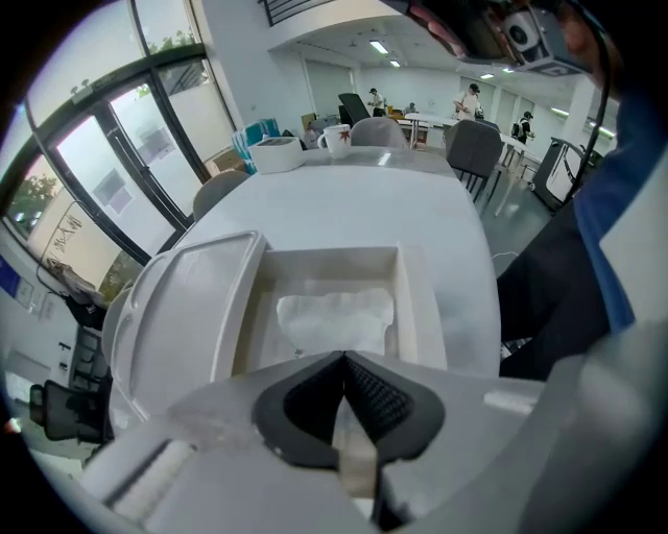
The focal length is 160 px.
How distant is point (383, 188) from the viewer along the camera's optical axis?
10.67 inches

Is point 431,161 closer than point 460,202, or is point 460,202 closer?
point 460,202

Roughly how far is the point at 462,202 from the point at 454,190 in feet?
0.156

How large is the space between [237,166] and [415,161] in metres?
2.176

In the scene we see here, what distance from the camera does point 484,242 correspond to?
175mm

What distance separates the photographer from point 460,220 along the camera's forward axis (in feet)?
0.673

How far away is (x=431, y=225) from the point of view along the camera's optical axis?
203mm

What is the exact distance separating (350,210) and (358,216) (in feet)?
0.072

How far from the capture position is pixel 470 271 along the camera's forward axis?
15.5 centimetres

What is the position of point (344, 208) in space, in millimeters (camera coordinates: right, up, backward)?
(10, 105, -246)

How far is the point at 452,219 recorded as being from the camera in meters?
0.208

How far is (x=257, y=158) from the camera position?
0.387 m

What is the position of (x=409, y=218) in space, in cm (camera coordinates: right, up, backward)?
(10.5, 8.0, -21.6)

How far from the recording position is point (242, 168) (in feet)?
5.339

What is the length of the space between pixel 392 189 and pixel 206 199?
645mm

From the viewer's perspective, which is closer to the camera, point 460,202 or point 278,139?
point 460,202
